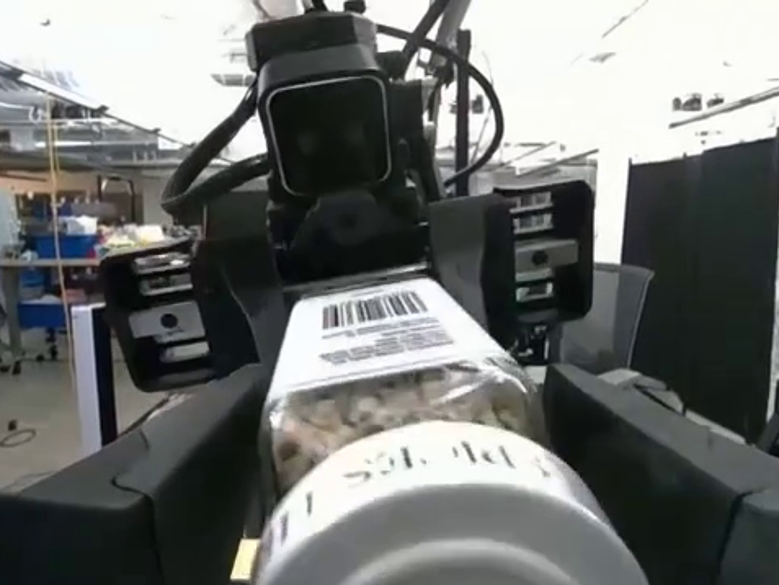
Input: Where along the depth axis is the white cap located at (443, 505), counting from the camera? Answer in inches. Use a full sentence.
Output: Measured from the camera, the white cap located at (443, 505) is 2.1 in away.
